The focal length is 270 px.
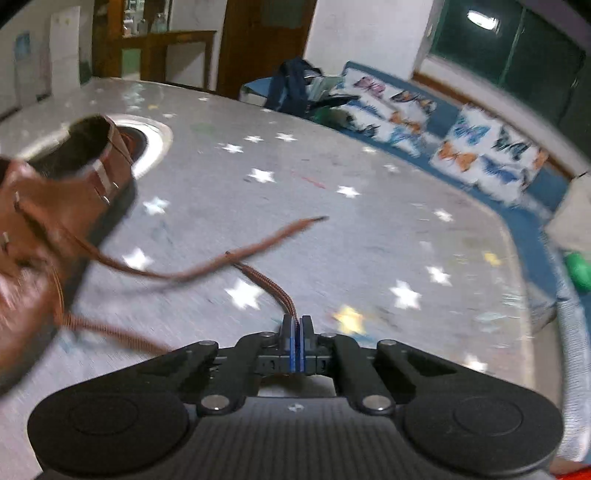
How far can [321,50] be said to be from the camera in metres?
1.53

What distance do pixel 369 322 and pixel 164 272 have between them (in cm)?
15.2

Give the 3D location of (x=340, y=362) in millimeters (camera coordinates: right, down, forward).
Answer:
(13, 32, 77)

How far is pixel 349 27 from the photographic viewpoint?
4.365 ft

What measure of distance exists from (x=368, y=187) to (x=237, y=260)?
0.20m

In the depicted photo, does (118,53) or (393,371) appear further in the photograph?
(118,53)

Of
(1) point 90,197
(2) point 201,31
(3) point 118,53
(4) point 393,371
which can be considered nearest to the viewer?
(4) point 393,371

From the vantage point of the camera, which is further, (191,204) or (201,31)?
(201,31)

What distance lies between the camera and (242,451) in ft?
0.14

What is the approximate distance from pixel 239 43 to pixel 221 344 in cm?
266.7

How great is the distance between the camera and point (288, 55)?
1.82 m

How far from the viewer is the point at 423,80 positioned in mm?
1446

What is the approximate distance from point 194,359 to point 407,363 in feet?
0.21

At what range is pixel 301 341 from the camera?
103mm

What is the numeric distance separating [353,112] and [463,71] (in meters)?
1.19

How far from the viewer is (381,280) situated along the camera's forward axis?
0.720 ft

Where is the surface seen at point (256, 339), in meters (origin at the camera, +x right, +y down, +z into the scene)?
(-0.014, 0.030, 0.096)

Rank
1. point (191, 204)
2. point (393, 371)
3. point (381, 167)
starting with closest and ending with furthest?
point (393, 371), point (191, 204), point (381, 167)

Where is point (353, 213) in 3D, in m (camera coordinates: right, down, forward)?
(0.060, -0.043, 0.275)

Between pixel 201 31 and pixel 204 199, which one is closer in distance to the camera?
pixel 204 199

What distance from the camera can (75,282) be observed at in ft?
0.51

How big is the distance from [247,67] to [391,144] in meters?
1.67

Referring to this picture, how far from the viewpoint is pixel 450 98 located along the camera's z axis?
1.43 metres
